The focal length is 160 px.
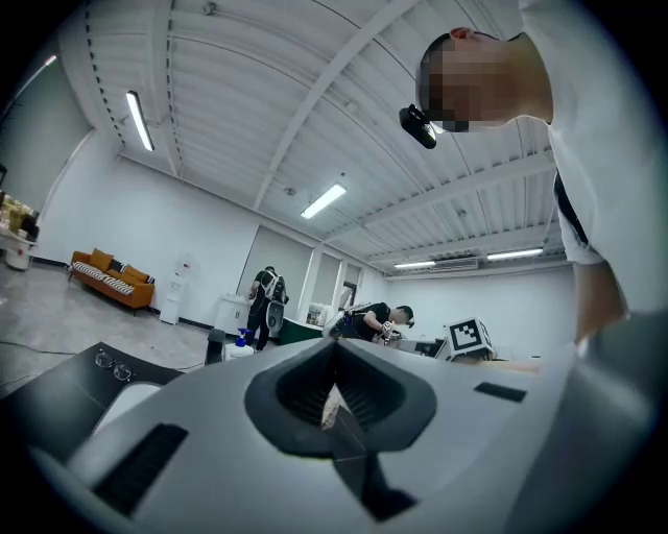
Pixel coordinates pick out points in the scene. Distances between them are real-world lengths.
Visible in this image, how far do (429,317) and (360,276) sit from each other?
247.7cm

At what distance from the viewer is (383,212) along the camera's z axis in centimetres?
266.5

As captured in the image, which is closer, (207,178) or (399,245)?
(207,178)

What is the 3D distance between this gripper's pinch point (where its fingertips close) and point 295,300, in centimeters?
403.0

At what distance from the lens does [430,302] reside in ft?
13.943

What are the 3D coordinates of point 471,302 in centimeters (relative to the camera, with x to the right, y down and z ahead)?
(365.5, 101.1, 336.3)

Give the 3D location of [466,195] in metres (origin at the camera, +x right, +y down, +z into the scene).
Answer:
(1.946, -1.030, 1.812)

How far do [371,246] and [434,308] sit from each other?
8.717 ft

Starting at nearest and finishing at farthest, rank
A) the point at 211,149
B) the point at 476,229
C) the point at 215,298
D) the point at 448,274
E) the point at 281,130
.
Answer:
1. the point at 281,130
2. the point at 211,149
3. the point at 476,229
4. the point at 215,298
5. the point at 448,274

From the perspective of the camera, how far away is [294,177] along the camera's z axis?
7.736ft

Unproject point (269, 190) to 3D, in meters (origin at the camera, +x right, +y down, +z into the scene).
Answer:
(-1.247, -1.458, 2.772)

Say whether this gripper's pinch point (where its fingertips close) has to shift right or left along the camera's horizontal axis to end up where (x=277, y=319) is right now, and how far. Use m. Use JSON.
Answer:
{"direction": "left", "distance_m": 0.878}

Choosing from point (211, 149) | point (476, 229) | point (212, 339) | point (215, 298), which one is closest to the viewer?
point (212, 339)

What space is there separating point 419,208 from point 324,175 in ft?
5.011

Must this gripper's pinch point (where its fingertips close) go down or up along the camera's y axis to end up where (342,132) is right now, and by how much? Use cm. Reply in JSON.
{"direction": "up", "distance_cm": 156.9}

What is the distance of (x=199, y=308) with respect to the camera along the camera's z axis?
8.467 feet

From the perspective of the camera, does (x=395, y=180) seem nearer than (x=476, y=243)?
Yes

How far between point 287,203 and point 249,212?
1026mm

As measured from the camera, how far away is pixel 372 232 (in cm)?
332.7

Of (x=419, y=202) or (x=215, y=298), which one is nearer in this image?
(x=419, y=202)

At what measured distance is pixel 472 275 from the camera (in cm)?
347.7

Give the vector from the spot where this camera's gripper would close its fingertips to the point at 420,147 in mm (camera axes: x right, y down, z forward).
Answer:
(973, -1399, 1308)

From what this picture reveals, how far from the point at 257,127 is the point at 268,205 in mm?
1934

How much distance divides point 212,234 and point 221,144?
183.3 cm

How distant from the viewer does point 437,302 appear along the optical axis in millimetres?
4085

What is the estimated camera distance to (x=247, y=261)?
3.312 m

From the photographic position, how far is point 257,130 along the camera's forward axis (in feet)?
5.094
